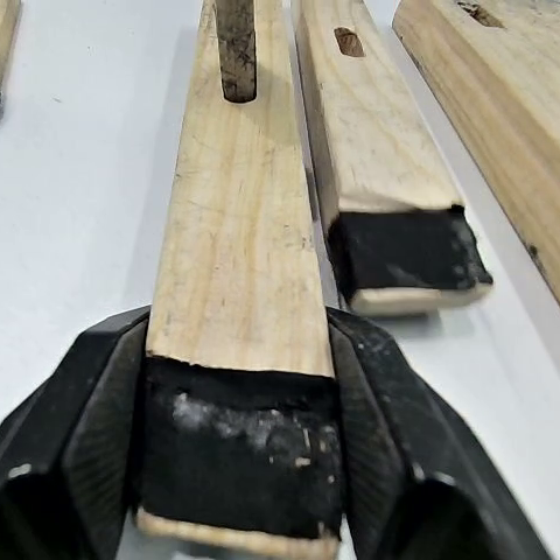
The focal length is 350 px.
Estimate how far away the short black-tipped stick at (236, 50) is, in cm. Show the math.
True size: about 1.0 cm
Opposite edges: (219, 51), (254, 50)
Size in pixels = sqrt((254 - 219)^2 + (51 - 50)^2) = 35 px
Distance from the camera = focal length * true size / size in pixels = 350 * 1.0 / 35 = 10.0 cm
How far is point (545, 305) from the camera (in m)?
0.11
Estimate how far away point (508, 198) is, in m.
0.13
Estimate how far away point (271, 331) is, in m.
0.08
